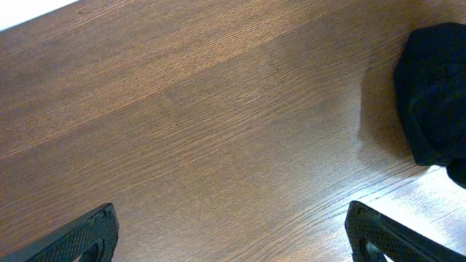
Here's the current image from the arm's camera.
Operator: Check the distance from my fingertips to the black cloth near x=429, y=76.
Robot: 13.5in.
